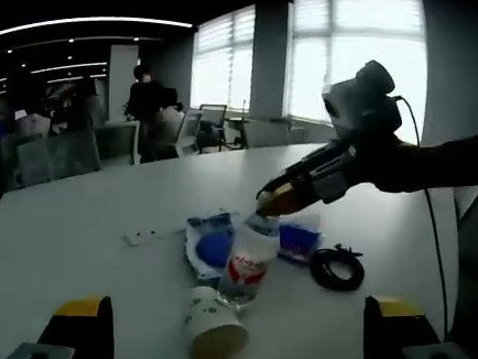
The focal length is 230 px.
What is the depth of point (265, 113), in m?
2.914
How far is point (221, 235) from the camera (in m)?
0.470
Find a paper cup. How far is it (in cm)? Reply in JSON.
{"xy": [218, 336], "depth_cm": 21.9}
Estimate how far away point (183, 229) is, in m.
0.499
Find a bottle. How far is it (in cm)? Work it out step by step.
Location: (254, 248)
Endpoints: (230, 253), (268, 265)
Size in pixels = √((268 − 230)² + (265 − 253)²) = 40 px
Real size ≈ 4.6 cm
Distance from the camera = focal length × real size / size in pixels = 230 × 4.6 / 40 = 26.4 cm
